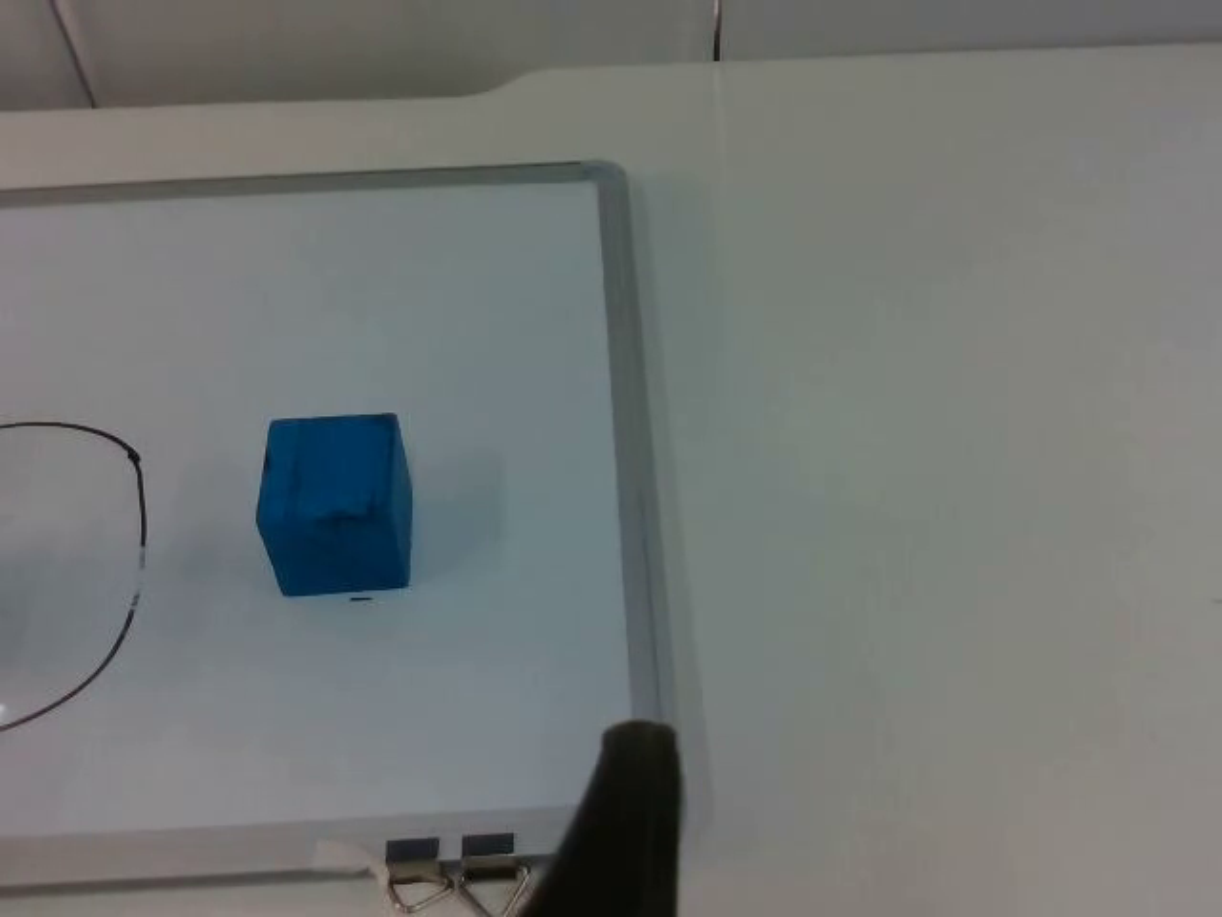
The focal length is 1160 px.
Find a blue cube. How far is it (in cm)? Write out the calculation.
Pixel: (333, 516)
Edge pixels: (329, 416), (339, 591)
Span in the image = √((339 - 329)² + (591 - 416)²) = 175 px
True span ≈ 6.7 cm
Distance from the camera = focal length · true span / span in the image = 1160 · 6.7 / 175 = 44.4 cm
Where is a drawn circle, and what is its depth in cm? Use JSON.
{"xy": [73, 516], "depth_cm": 48.4}
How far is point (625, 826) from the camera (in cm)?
9.5
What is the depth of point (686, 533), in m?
0.474
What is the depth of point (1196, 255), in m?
0.579
